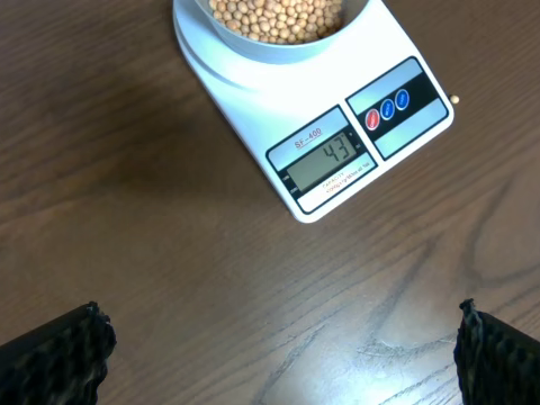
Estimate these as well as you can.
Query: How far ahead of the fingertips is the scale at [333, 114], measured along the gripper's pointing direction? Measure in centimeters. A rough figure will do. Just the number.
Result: 20
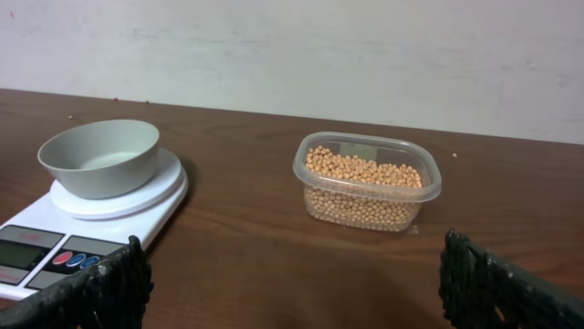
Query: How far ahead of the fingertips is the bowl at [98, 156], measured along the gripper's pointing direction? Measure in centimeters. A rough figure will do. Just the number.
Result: 27
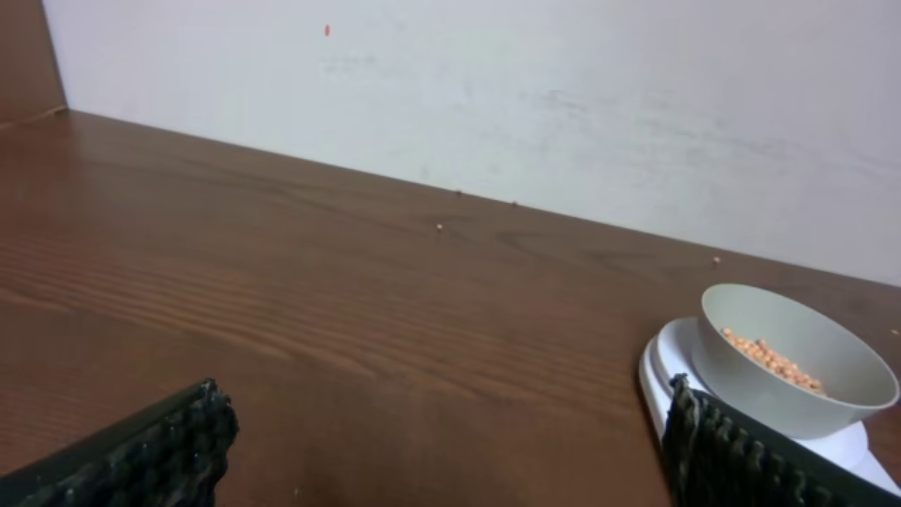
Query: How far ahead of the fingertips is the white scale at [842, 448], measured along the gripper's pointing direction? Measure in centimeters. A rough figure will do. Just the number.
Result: 14
